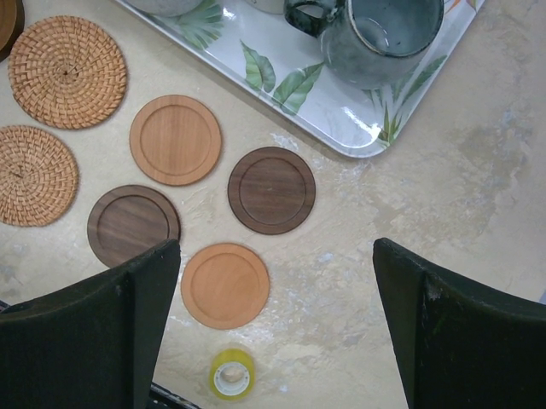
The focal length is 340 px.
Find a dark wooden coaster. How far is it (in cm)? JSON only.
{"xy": [271, 182], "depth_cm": 34.4}
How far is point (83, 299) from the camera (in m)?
0.082
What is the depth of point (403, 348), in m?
0.114
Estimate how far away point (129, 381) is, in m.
0.099
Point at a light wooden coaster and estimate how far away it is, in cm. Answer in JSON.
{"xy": [175, 138], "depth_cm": 33.3}
